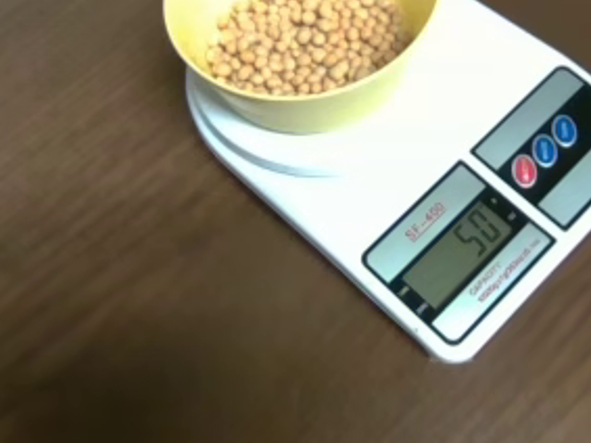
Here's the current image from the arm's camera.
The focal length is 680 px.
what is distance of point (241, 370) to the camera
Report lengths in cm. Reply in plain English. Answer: The distance between the lens and point (241, 370) is 29.9 cm.
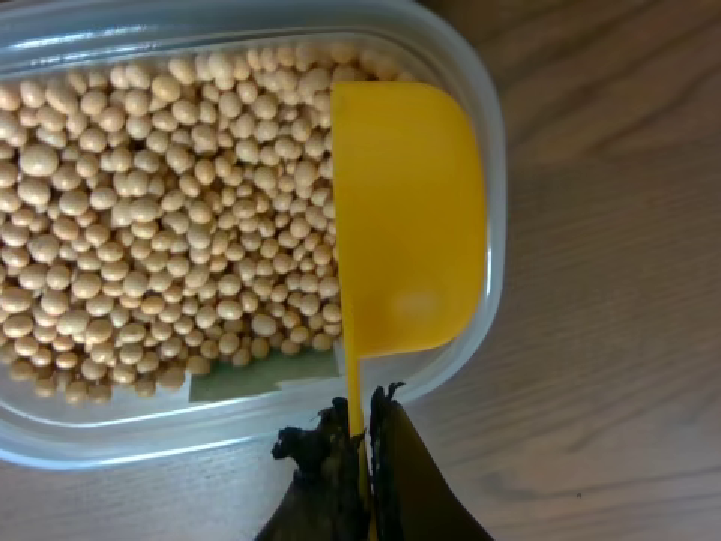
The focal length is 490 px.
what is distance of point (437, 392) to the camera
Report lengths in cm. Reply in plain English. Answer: The distance between the lens and point (437, 392) is 25.3 cm.
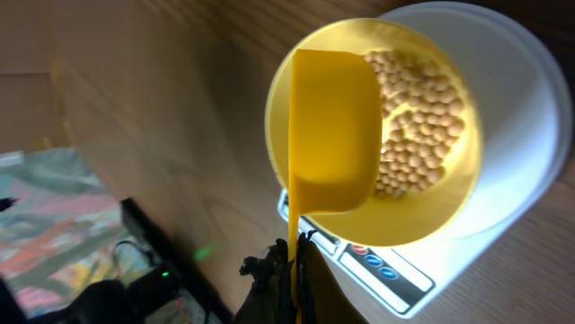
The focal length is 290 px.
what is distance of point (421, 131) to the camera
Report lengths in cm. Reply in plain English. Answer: The distance between the lens and point (421, 131) is 16.2 cm.
